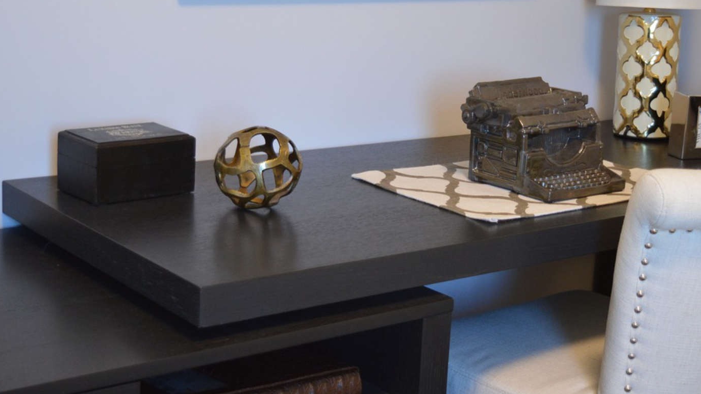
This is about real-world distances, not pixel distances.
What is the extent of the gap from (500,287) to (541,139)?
0.67 m

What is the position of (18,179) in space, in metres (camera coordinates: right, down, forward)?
(-0.50, -0.03, 1.55)

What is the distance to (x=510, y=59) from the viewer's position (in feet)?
6.87

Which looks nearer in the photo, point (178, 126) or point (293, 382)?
point (293, 382)

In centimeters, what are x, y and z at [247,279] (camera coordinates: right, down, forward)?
(-11, 9, 112)

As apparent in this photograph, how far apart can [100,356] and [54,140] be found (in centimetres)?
58

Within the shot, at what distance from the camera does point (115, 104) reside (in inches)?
63.1

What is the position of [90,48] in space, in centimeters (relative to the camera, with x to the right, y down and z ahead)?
(-40, -23, 155)

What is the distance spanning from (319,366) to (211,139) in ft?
1.82

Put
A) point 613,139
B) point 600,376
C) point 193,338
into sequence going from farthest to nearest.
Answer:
point 613,139
point 600,376
point 193,338

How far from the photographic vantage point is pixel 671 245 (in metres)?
1.22

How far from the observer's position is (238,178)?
1.50 m

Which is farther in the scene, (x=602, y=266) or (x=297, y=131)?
(x=602, y=266)

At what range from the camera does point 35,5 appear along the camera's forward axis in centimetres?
149

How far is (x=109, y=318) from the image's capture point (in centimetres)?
118

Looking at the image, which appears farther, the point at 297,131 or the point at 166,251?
the point at 297,131

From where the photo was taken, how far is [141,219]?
4.44 ft

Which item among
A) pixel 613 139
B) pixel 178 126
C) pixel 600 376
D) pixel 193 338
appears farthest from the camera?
pixel 613 139

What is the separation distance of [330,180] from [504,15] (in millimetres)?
673

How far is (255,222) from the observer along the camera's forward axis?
4.46 ft

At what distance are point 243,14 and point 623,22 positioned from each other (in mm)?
832

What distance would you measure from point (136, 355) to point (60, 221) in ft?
1.17

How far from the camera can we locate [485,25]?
6.69ft
